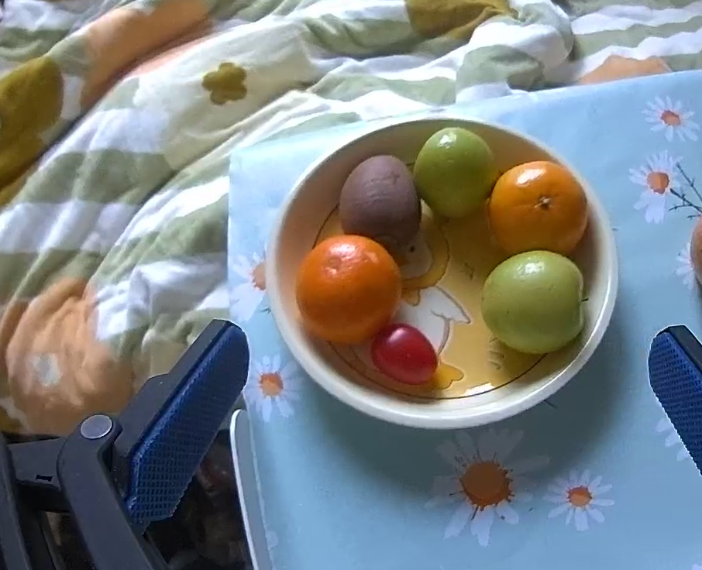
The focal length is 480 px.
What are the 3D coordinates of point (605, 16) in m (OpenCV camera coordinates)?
(0.432, -0.459, 0.644)

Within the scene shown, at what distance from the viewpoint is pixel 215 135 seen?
0.63 metres

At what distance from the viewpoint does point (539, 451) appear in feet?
0.77

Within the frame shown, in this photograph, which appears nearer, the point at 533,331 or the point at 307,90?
the point at 533,331

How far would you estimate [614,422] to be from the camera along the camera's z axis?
0.759 ft

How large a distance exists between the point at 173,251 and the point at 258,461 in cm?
32.5

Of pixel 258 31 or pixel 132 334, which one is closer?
pixel 132 334

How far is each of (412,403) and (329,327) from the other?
0.189 feet

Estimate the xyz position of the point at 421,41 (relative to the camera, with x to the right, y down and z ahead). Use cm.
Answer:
(9.7, -36.4, 64.5)

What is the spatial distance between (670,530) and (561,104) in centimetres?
32.2

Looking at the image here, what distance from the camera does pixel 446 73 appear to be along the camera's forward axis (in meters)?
0.60

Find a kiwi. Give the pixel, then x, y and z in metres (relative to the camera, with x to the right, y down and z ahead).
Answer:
[379,194], at (0.016, -0.052, 0.270)

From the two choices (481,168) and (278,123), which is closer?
(481,168)

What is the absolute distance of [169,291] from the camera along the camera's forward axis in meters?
0.50

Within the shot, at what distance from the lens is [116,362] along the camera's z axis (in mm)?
512

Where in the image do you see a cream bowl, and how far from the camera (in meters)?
(597, 213), 0.249 meters

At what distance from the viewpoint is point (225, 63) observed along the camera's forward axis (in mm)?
626

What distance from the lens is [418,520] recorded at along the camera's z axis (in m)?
0.23

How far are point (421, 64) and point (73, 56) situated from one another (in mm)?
562
